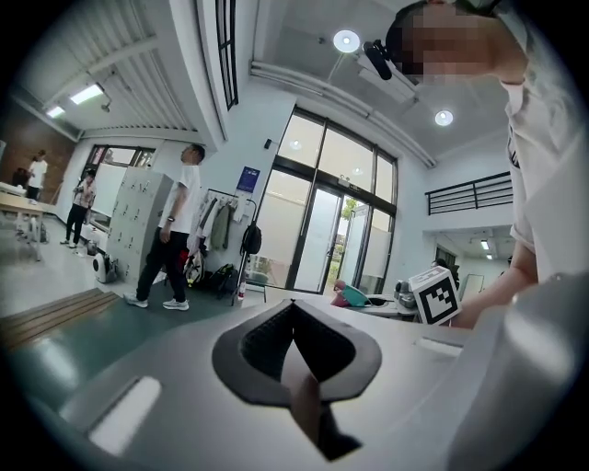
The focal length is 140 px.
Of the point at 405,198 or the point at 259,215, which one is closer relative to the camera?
the point at 259,215

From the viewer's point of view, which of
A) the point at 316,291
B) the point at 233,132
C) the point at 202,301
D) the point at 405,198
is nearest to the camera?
the point at 202,301

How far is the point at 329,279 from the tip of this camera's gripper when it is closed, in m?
3.095

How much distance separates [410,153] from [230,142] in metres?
5.135

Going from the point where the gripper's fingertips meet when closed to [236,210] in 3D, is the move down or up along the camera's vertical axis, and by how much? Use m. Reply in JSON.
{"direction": "up", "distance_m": 0.378}

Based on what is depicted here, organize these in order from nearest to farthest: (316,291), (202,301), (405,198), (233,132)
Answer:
1. (202,301)
2. (233,132)
3. (316,291)
4. (405,198)

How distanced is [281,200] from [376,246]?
2609mm

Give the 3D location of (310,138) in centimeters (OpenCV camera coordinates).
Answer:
(35.6, -220.9, 289.6)

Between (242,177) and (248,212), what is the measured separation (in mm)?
628

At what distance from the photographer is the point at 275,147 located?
239.1 cm

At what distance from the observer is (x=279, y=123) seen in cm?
243.2

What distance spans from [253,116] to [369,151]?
314.8 centimetres

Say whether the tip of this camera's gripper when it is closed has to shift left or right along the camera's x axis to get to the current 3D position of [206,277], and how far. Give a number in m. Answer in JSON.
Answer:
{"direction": "left", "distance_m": 1.350}

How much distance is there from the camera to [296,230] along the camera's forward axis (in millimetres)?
2746

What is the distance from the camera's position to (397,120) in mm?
2855

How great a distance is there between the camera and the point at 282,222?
8.796ft

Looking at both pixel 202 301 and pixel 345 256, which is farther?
pixel 345 256

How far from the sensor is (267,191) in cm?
262.2

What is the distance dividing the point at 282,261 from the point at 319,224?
3.506ft

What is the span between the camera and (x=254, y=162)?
7.457 feet

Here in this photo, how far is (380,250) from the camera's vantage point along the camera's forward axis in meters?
3.286

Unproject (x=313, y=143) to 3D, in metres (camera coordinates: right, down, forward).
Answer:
(0.416, -2.058, 2.904)

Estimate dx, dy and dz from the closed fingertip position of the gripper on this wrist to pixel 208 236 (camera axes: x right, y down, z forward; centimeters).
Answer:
(-113.0, 0.2, 152.4)

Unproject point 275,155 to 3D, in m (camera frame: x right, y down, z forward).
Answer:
(-0.391, -1.526, 2.554)

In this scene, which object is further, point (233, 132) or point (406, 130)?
point (406, 130)

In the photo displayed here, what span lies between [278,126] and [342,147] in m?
1.695

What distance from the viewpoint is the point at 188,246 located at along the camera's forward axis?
1803mm
